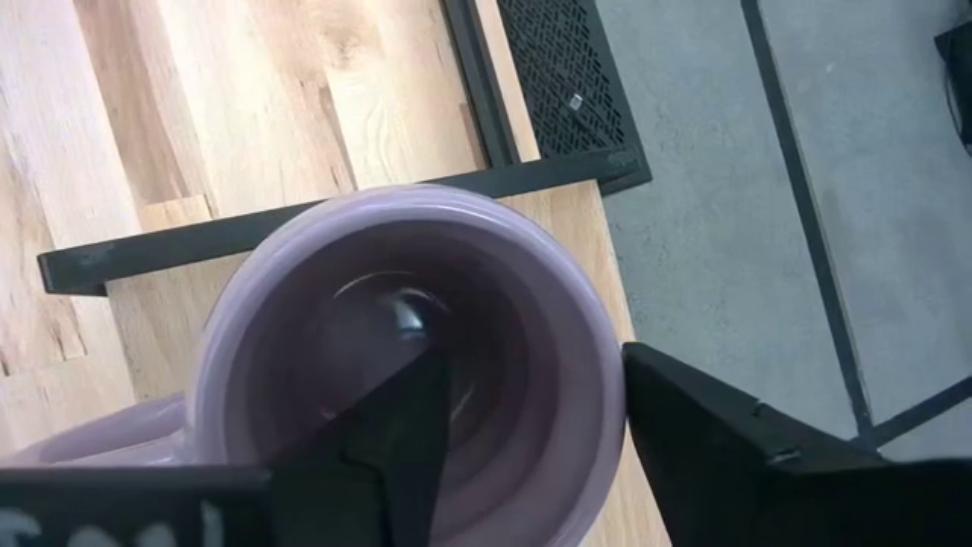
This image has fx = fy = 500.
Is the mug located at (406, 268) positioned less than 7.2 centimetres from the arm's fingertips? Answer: yes
